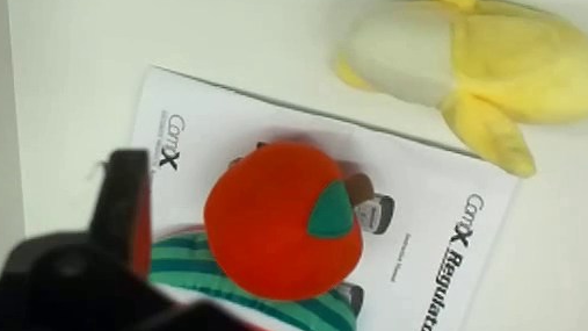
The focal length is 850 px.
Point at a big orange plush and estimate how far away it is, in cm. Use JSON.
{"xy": [282, 218], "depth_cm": 41.6}
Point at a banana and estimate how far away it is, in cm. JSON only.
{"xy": [534, 62], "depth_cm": 38.4}
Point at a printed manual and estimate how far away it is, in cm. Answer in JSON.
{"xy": [438, 266], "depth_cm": 49.8}
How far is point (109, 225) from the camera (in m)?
0.13
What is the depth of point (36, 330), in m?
0.11
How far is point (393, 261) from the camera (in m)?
0.50
